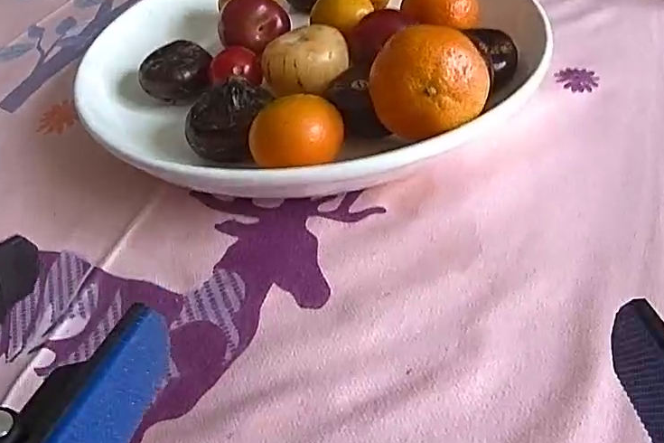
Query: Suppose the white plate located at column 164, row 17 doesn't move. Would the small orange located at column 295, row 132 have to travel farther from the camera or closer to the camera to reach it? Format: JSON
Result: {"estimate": "farther"}
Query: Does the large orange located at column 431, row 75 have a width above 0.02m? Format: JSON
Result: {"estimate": true}
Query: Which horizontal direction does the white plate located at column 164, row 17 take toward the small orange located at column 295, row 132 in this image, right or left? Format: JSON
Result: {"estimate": "right"}
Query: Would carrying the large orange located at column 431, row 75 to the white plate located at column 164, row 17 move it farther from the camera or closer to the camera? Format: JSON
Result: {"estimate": "farther"}
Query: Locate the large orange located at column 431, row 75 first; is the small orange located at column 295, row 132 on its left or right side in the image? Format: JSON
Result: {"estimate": "left"}
